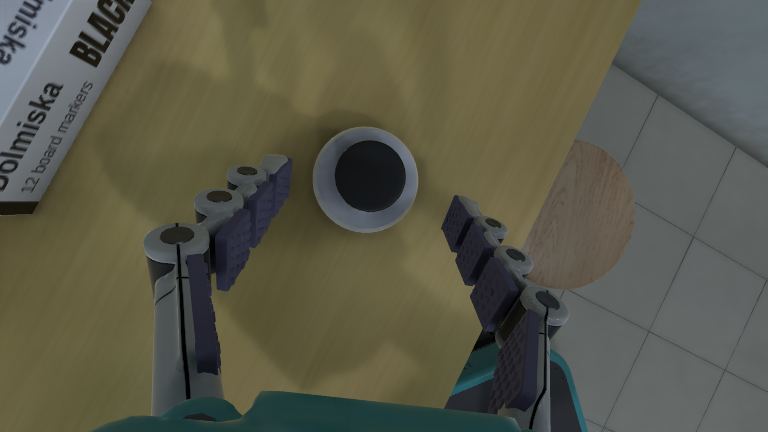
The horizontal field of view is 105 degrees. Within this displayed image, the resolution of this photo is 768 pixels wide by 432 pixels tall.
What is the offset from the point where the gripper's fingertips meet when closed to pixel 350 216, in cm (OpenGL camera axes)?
(-1.3, -0.5, -1.7)

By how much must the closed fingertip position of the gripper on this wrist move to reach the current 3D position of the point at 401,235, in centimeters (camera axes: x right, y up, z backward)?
(1.9, -1.9, -6.3)

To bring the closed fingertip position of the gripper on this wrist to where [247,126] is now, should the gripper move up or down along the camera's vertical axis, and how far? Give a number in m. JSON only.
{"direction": "up", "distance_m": 0.054}

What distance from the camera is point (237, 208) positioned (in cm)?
10.1

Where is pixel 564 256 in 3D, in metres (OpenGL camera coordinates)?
(0.348, -0.078, -0.572)

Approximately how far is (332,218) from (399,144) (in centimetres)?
5.7

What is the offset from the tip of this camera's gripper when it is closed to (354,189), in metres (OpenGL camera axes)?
(-0.009, 0.008, 0.003)

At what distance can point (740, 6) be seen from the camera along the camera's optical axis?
0.734 meters

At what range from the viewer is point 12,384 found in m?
0.183

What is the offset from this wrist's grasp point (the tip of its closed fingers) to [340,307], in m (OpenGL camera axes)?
(-0.025, -0.069, -0.060)

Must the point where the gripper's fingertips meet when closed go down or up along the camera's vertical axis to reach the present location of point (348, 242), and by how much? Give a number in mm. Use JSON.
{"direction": "down", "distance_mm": 23}

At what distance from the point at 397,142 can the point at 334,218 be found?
0.056 m

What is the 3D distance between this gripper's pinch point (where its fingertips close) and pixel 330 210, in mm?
29

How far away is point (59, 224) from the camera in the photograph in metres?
0.183

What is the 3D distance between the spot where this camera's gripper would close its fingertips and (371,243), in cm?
6.5

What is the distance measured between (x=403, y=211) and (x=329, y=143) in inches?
2.23

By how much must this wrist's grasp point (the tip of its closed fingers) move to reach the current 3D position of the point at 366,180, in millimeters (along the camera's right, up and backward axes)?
(-3, 13, 2)

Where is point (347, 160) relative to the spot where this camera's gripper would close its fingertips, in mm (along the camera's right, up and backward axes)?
(-12, 22, 4)

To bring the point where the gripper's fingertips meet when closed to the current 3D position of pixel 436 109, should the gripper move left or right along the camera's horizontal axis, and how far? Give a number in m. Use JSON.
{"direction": "right", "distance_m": 0.044}

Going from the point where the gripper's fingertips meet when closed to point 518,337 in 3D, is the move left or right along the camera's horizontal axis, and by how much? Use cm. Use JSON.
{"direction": "right", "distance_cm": 4.6}
